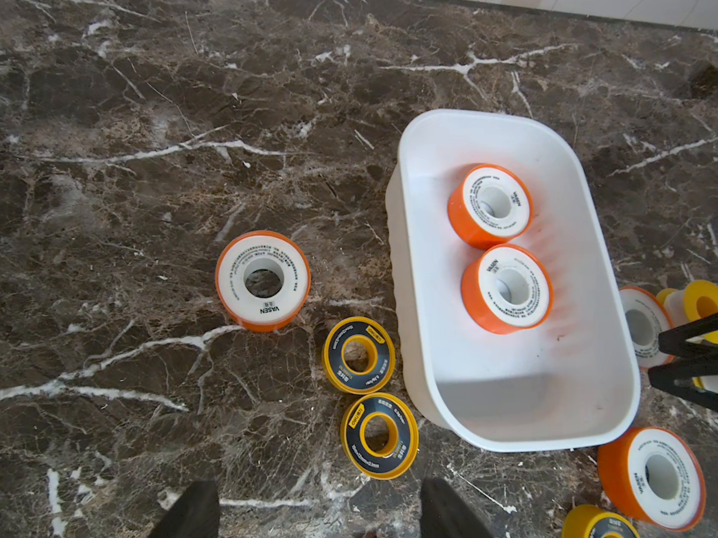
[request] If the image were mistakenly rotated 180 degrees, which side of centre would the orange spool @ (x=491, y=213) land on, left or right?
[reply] left
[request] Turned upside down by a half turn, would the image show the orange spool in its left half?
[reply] yes
